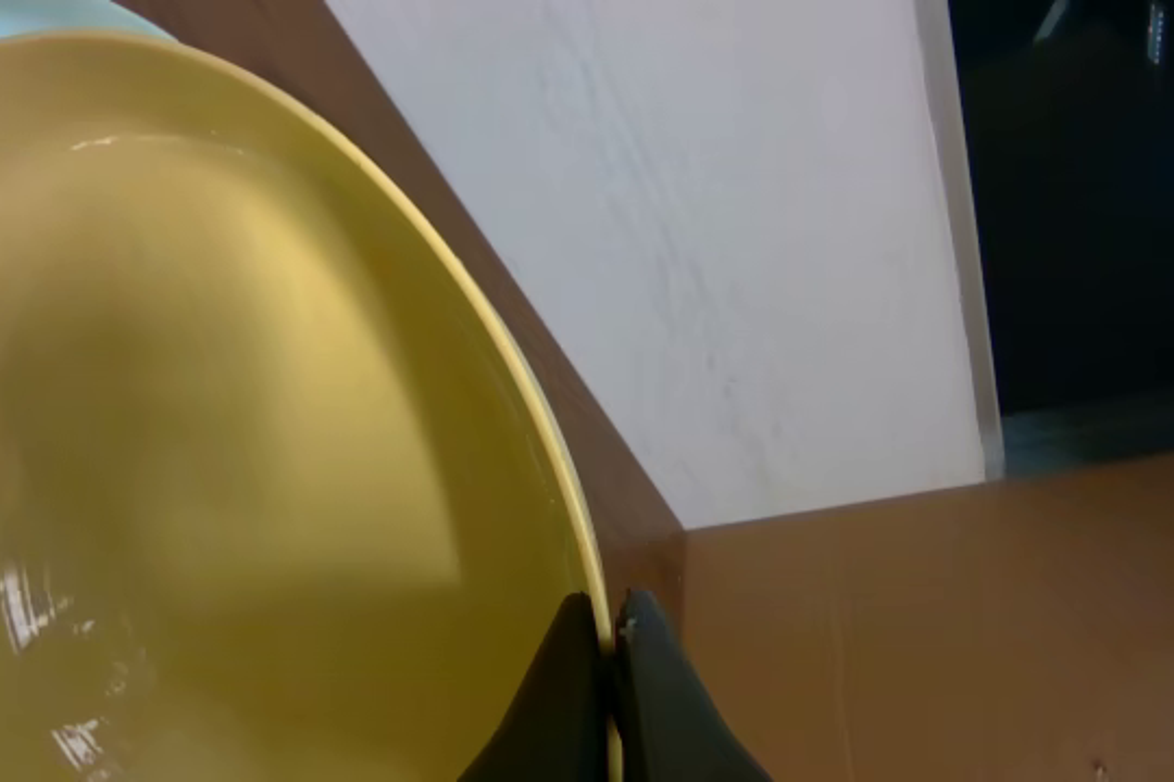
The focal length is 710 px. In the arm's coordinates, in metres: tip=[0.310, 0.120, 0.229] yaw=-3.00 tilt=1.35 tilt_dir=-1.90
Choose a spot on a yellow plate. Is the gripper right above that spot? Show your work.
Yellow plate: at (244, 528)
Going straight down, the gripper lands at: (82, 712)
Error right in the picture ≈ -0.008 m, ignoring height (the point only appears right of the landing spot because of the viewpoint)
Error up in the picture ≈ 0.026 m
Picture right, in the arm's axes = (cos(yaw), sin(yaw)) = (cos(-3.00), sin(-3.00)) = (-0.990, -0.141)
Picture up, in the arm's axes = (-sin(yaw), cos(yaw)) = (0.141, -0.990)
Move = error right · picture right + error up · picture up = -0.008 · (-0.990, -0.141) + 0.026 · (0.141, -0.990) = (0.012, -0.025) m
Goal = tip + move = (0.310, 0.120) + (0.012, -0.025) = (0.322, 0.095) m
Length of the move = √(0.012² + (-0.025)²) = 0.028 m
Lined up (within 0.02 m)? 0.028 ≥ 0.02, so no
